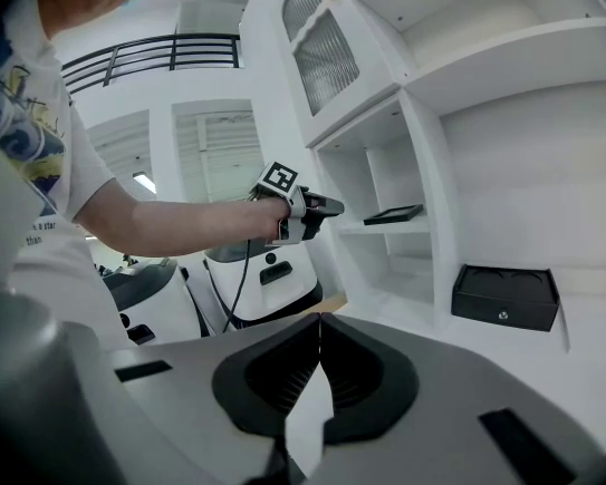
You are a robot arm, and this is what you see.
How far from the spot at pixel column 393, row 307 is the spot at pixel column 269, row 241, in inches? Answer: The straight-line distance between the spot at pixel column 269, row 241 and the spot at pixel column 393, row 307 is 14.6 in.
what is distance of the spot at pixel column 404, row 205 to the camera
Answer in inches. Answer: From the viewpoint of this photo, the spot at pixel column 404, row 205 is 18.7 in away.
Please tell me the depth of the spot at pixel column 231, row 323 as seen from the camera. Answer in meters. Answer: In camera coordinates, the spot at pixel column 231, row 323 has a depth of 0.766 m.
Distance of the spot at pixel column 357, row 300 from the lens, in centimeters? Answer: From the lens, the spot at pixel column 357, row 300 is about 50.5 cm away.
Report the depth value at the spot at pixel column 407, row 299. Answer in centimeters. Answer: The range from the camera to the spot at pixel column 407, row 299 is 41.2 cm.
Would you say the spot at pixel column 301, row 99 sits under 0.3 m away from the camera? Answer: No.
